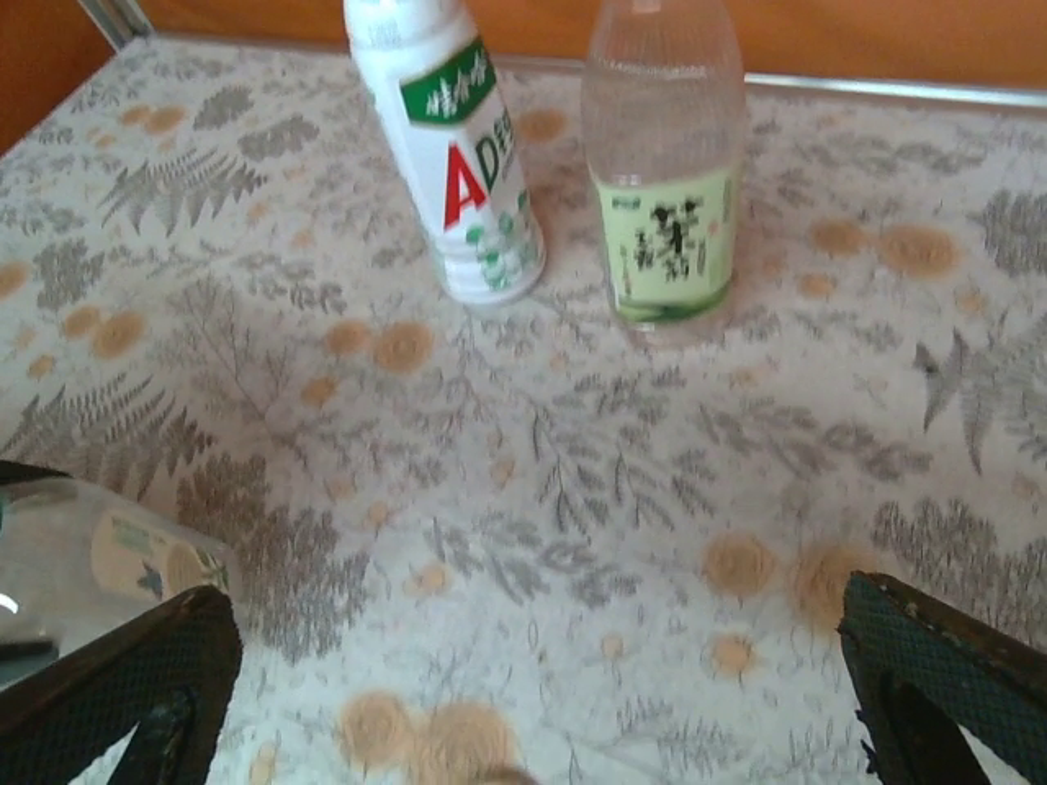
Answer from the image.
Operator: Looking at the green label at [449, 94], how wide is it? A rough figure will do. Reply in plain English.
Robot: Just about 2 centimetres.
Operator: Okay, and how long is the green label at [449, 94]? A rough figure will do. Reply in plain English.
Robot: Roughly 4 centimetres.
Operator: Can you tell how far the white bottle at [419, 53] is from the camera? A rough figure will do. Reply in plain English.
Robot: About 25 centimetres.
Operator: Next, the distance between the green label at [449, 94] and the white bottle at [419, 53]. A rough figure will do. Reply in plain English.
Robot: About 2 centimetres apart.
